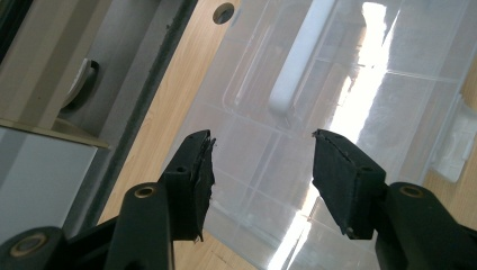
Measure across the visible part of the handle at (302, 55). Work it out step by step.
Real size ~ 1.1 cm
Edges: (291, 50), (309, 58)
Size in pixels = sqrt((309 - 291)**2 + (58 - 50)**2) = 20 px
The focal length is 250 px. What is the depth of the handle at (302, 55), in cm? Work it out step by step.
Distance = focal length * real size / size in pixels = 250 * 1.1 / 20 = 13.8 cm
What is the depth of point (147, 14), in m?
1.656
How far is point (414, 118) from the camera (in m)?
0.240
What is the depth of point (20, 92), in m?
1.079
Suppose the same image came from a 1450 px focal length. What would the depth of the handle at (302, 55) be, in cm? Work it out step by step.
Distance = focal length * real size / size in pixels = 1450 * 1.1 / 20 = 79.8 cm
